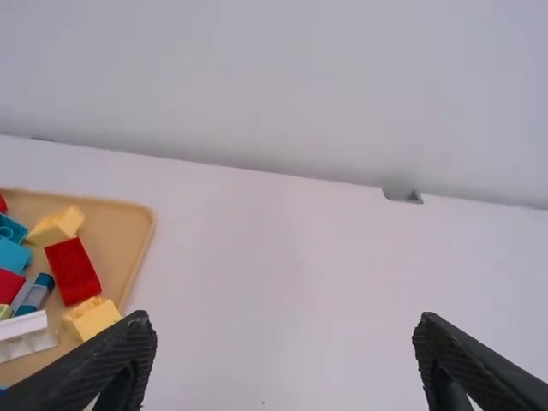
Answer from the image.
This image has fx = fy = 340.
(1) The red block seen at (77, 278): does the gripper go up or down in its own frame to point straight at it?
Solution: Down.
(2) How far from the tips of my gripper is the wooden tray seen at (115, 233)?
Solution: 34.7 centimetres.
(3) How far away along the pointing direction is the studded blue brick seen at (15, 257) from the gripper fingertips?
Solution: 19.3 centimetres.
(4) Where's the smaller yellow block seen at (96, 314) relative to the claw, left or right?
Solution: Left.
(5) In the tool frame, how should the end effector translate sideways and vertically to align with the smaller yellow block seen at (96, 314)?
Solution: 15.2 centimetres left / 12.5 centimetres down.
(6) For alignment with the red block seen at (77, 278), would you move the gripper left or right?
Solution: Left.
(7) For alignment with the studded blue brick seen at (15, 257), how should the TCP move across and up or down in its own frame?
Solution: 25.4 centimetres left / 10.8 centimetres down.
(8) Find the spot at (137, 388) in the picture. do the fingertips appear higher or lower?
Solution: Higher.
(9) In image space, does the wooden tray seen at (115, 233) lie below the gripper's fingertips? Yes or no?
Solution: No.
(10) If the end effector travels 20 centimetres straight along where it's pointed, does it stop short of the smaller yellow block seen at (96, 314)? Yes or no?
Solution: No.
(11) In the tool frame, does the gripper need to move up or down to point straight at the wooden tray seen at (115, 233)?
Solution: Down.
